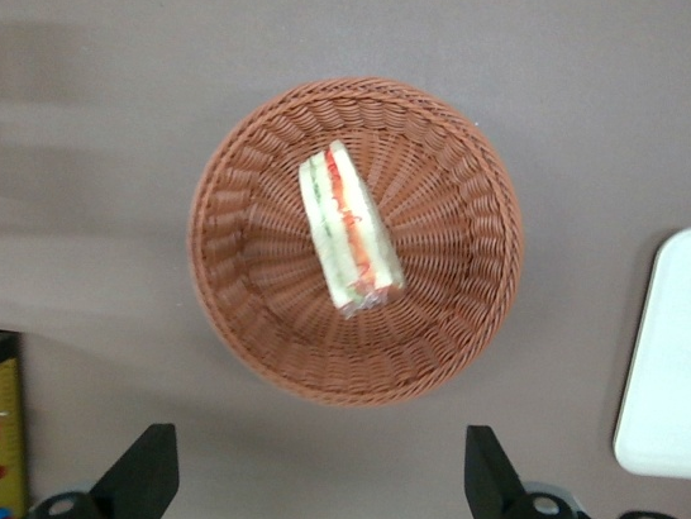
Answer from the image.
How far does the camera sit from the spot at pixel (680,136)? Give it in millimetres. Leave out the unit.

444

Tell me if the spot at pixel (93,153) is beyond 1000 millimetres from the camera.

No

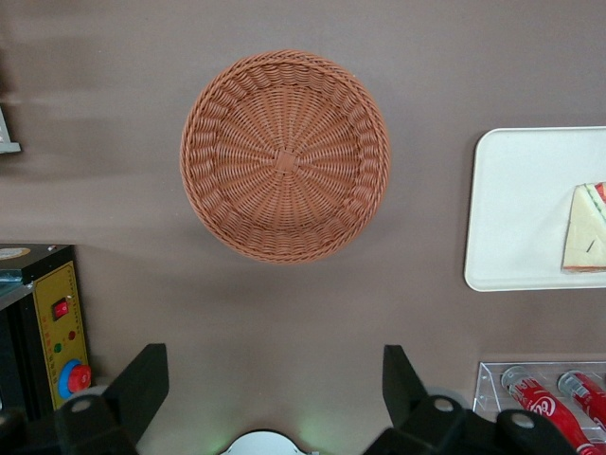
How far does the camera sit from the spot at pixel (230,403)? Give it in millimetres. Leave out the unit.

676

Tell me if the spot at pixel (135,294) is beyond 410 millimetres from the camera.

Yes

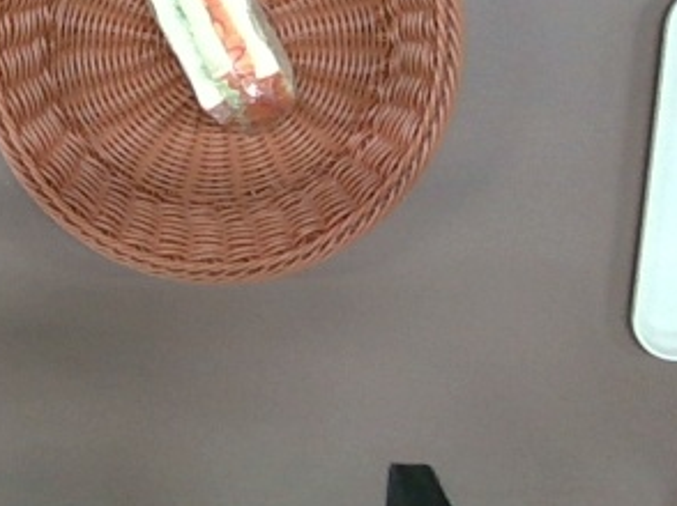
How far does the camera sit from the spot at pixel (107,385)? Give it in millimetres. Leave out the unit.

642

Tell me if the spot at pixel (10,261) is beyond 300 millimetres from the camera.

Yes

